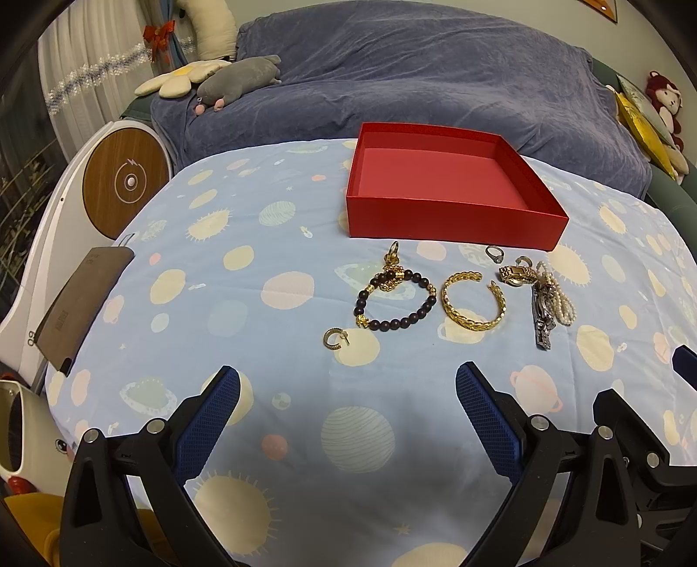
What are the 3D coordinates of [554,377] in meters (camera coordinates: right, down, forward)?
(0.166, 0.068, 0.165)

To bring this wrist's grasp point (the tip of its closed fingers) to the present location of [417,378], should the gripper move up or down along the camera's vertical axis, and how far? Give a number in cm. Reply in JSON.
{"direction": "down", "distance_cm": 2.5}

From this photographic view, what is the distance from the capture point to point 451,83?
0.812 metres

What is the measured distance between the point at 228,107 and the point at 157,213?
0.769 metres

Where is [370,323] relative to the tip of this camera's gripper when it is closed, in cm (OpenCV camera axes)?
(1.6, -1.1, 7.8)

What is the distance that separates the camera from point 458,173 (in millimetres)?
353

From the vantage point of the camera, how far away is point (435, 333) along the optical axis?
0.666ft

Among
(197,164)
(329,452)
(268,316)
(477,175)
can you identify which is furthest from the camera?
(197,164)

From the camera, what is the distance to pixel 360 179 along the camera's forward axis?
0.345 metres

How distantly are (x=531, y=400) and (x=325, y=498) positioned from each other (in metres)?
0.161

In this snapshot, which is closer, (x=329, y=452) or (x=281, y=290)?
(x=329, y=452)

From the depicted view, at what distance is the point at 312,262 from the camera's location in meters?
0.258

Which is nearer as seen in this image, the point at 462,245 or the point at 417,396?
the point at 417,396

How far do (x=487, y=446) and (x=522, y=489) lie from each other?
0.036m

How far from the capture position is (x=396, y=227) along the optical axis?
258mm

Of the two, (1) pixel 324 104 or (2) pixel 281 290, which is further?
(1) pixel 324 104

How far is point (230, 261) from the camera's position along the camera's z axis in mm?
269

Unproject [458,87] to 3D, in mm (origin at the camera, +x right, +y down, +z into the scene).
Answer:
(422, -807, 767)

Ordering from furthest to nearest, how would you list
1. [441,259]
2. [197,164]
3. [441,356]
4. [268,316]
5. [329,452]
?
1. [197,164]
2. [441,259]
3. [268,316]
4. [441,356]
5. [329,452]

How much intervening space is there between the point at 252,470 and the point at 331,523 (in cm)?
6.4

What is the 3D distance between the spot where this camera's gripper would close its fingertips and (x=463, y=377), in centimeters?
5.5

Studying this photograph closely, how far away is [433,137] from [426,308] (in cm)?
32.8

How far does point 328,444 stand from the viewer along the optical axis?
0.158 metres

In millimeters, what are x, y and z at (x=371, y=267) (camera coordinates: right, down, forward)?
(19, -24, 249)

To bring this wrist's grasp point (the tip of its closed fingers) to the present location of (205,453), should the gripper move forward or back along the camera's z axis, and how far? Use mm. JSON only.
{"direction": "back", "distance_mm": 60}

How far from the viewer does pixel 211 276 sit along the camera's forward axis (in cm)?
25.8

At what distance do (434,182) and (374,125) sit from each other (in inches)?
5.82
